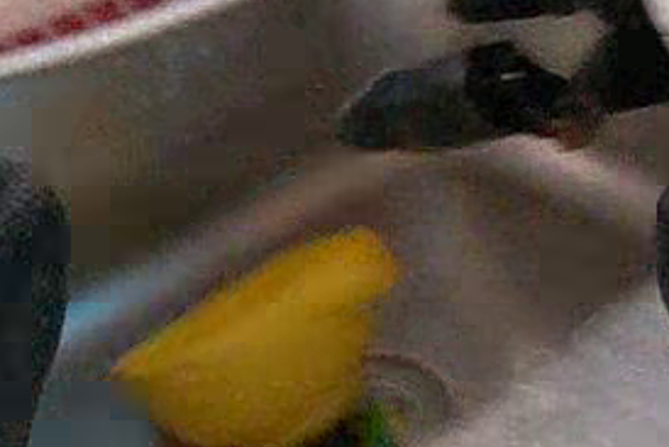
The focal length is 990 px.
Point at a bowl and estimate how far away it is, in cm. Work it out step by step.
Position in the image: (257, 348)
Opposite edges: (231, 283), (329, 429)
Apparent size = √((329 − 231)² + (429 − 283)²) = 176 px
Physical size ≈ 7.4 cm
Distance = focal length × physical size ÷ apparent size = 990 × 7.4 ÷ 176 = 41.6 cm
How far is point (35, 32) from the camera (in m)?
0.453
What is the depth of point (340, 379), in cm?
41.2
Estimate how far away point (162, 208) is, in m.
0.493
